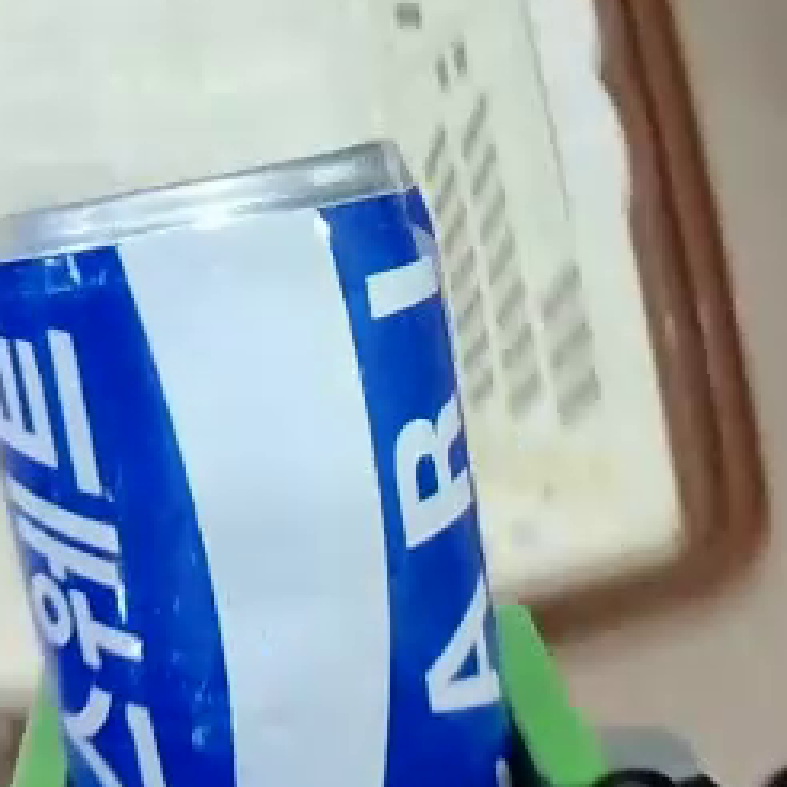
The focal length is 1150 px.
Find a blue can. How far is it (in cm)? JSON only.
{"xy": [215, 359], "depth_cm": 10.0}
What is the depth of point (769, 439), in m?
0.427
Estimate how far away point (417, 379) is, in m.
0.107
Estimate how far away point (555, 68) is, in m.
0.256
